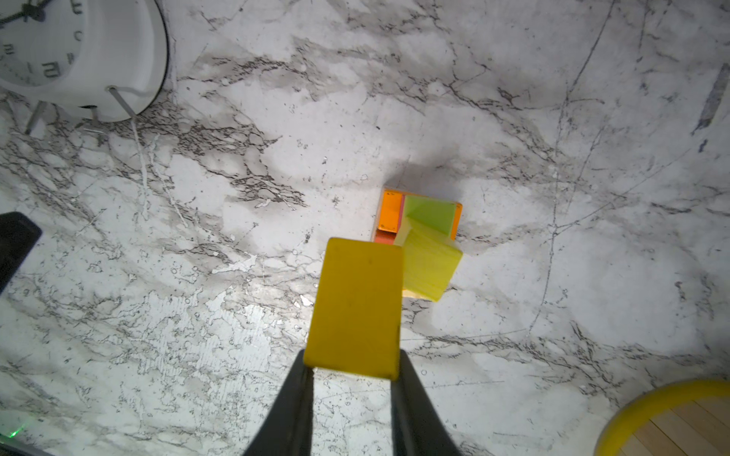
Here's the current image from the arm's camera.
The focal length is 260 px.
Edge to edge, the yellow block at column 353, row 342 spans 3.1 centimetres.
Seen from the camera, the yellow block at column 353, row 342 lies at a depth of 8.6 centimetres.
